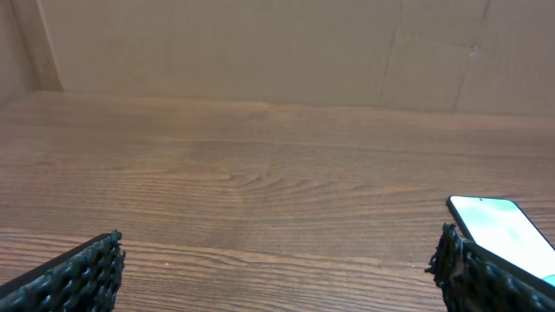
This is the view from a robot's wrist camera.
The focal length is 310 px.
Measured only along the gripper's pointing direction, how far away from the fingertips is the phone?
7.3 inches more.
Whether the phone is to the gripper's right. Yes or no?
Yes.
